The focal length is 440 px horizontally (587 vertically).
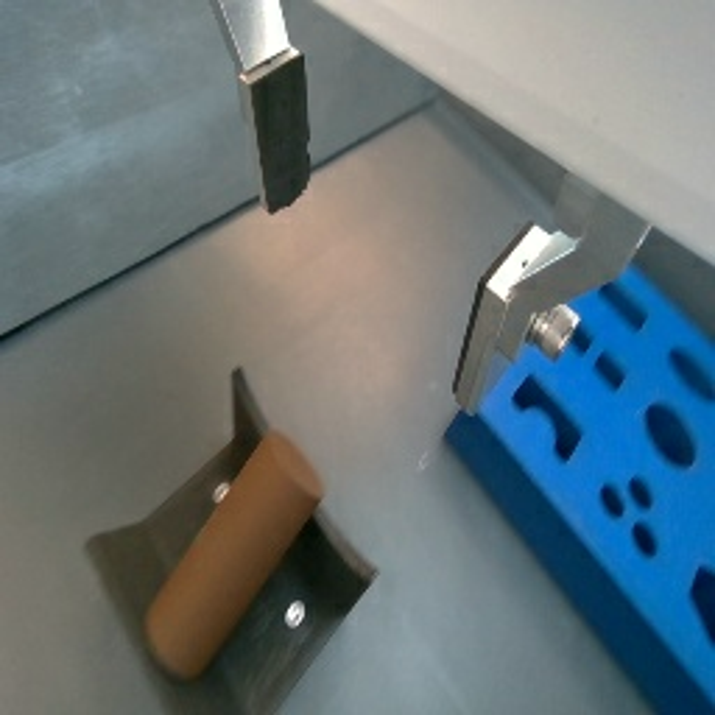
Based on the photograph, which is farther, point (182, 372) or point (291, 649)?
point (182, 372)

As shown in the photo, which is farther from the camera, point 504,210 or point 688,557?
point 504,210

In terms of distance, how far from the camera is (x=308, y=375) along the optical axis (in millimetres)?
357

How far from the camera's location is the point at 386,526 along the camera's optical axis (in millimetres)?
317

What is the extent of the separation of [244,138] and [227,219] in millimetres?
60

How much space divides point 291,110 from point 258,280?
0.245 meters

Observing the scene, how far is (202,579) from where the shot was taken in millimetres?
220

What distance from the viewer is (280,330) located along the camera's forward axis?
0.370m

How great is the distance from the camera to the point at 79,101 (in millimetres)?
330

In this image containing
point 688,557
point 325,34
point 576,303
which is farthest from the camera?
point 325,34

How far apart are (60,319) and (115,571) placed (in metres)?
0.172

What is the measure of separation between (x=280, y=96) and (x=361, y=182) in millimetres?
338

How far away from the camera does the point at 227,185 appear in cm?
40.5

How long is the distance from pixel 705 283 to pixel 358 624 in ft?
1.426

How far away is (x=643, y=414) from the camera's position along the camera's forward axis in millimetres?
346

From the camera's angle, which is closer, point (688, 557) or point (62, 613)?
point (62, 613)

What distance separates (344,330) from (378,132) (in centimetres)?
22.8

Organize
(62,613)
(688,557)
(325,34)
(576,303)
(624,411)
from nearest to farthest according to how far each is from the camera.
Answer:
(62,613)
(688,557)
(624,411)
(576,303)
(325,34)

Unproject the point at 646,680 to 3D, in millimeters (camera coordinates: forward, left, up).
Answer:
(293, -201, -164)

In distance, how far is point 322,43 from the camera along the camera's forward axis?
1.498 feet

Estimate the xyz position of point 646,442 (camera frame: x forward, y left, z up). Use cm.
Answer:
(33.4, -23.0, -5.0)

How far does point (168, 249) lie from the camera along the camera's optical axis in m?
0.381

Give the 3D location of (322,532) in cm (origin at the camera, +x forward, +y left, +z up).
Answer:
(25.0, 1.5, -7.5)
